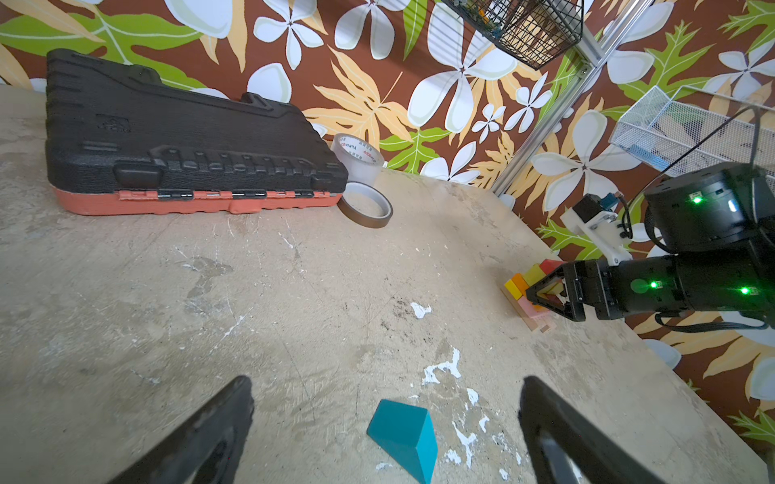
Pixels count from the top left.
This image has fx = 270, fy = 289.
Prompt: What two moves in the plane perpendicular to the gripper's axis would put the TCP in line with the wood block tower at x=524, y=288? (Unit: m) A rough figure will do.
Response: The alignment correction needed for the wood block tower at x=524, y=288 in the gripper's own frame is 0.21 m right and 0.16 m down.

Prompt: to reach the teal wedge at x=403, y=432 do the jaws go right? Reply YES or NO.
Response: YES

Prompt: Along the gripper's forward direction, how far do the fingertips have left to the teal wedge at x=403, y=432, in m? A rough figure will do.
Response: Roughly 0.06 m ahead of the tips.

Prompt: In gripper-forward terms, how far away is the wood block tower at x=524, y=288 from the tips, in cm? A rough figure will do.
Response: About 27 cm, forward only.

